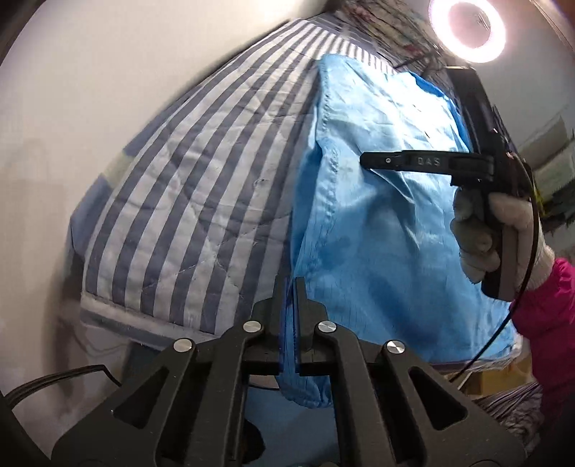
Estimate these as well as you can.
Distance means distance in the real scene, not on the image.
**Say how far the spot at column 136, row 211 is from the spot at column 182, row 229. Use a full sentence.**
Taking depth into account, the spot at column 136, row 211 and the spot at column 182, row 229 are 4.0 cm apart.

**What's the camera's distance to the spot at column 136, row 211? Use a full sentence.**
The distance from the camera to the spot at column 136, row 211 comes out to 13.6 cm.

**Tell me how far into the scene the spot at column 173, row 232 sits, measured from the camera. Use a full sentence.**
The estimated depth of the spot at column 173, row 232 from the camera is 14.2 cm.

